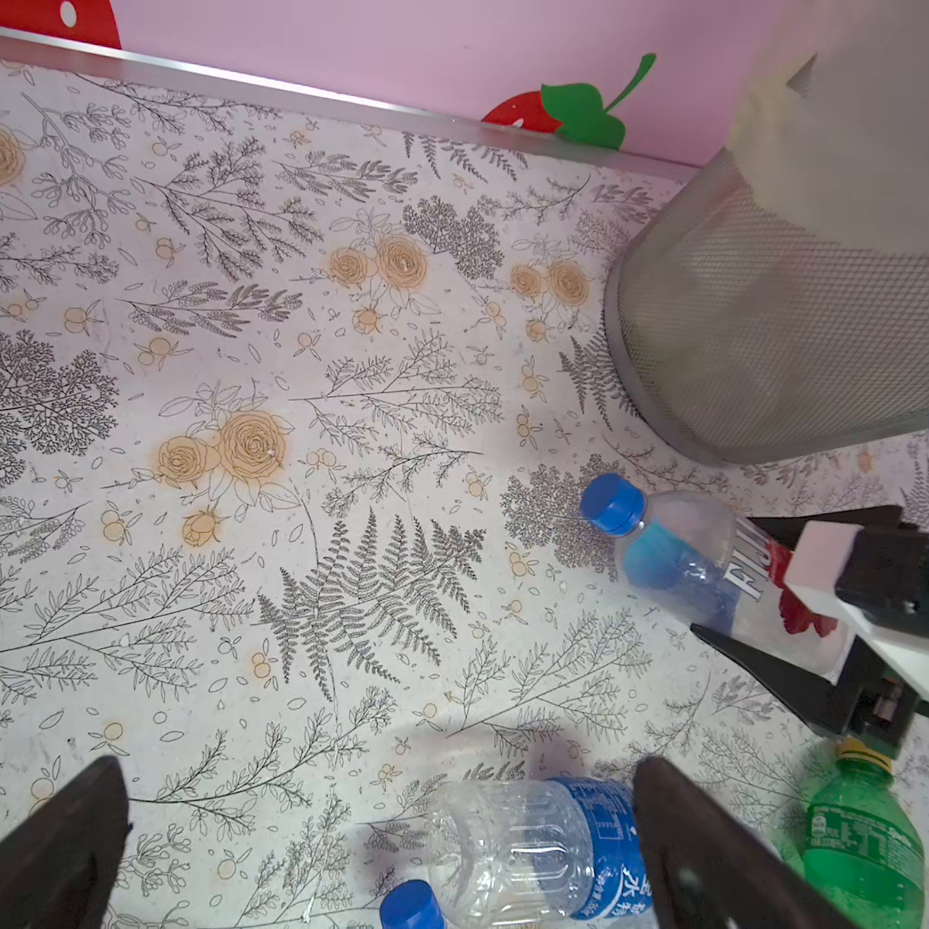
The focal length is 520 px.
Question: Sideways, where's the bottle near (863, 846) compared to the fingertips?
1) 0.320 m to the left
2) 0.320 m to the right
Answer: 2

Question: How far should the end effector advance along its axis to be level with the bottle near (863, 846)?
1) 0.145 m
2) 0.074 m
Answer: 1

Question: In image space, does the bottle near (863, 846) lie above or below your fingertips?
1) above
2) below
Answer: 2

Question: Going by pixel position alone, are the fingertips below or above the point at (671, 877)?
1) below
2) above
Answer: 2

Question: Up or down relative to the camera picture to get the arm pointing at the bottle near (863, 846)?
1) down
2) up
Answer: 1

